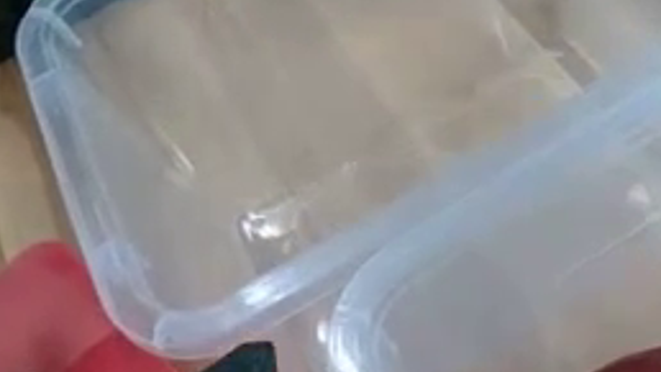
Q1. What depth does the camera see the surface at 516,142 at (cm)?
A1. 23.3 cm

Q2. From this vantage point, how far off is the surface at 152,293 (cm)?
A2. 24.4 cm

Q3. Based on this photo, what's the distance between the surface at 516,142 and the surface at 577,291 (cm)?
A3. 15.1 cm

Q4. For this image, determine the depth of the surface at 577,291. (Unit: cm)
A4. 36.0 cm

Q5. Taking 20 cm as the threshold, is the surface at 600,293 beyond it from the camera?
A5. yes

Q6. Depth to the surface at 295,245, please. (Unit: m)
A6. 0.424 m

